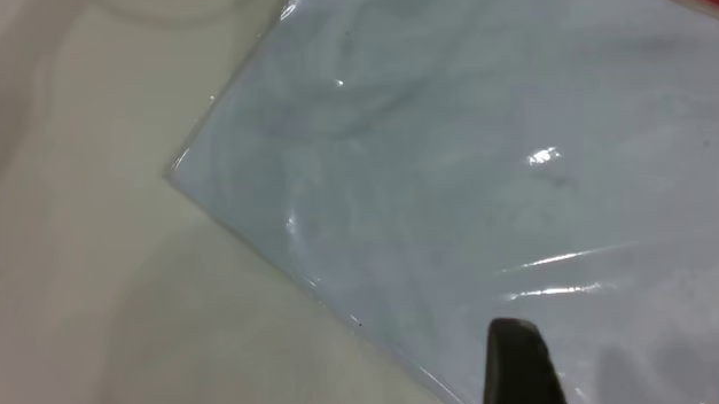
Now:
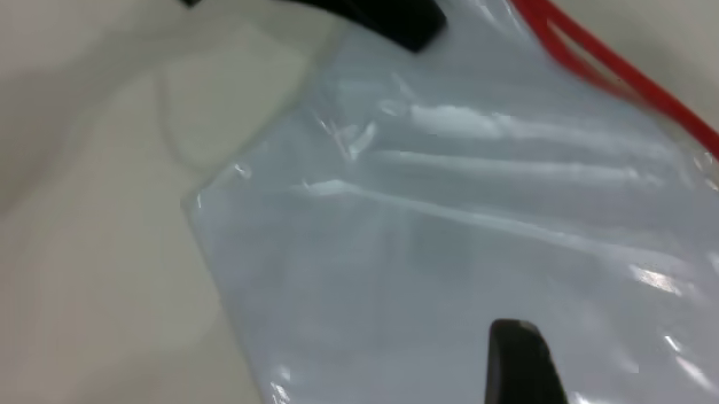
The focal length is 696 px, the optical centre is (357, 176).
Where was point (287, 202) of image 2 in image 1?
[256, 68]
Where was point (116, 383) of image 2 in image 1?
[163, 267]
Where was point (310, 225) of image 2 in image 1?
[284, 78]
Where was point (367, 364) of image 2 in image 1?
[374, 163]
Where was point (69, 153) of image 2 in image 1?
[33, 103]
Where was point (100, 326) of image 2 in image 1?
[128, 230]
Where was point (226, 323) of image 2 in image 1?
[241, 182]
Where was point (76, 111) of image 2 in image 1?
[23, 66]
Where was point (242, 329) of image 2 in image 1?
[258, 181]
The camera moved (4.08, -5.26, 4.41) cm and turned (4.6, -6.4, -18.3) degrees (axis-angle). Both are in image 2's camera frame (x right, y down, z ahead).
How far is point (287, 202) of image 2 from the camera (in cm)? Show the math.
In image 1: (256, 68)
Lens distortion: small
Corrected for the turn = (256, 68) rotated by (-4.6, 6.4, 18.3) degrees = (363, 111)
Shift in y = 111 - 202 = -91 px
Pixels from centre = 111 - 176 = -65 px
Depth = (focal length · move down - pixels from centre · move ahead) / shift = (696 · (-5.26) - (-65) · 4.41) / (-91) = (-3660.96 - (-286.65)) / (-91) = -3374.31 / (-91) = 37.1 cm
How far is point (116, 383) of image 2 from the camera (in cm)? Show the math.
In image 1: (163, 267)
Lens distortion: small
Corrected for the turn = (163, 267) rotated by (-4.6, 6.4, 18.3) degrees = (215, 268)
Shift in y = 268 - 383 = -115 px
Pixels from centre = 268 - 176 = 92 px
Depth = (focal length · move down - pixels from centre · move ahead) / shift = (696 · (-5.26) - 92 · 4.41) / (-115) = (-3660.96 - 405.72) / (-115) = -4066.68 / (-115) = 35.4 cm
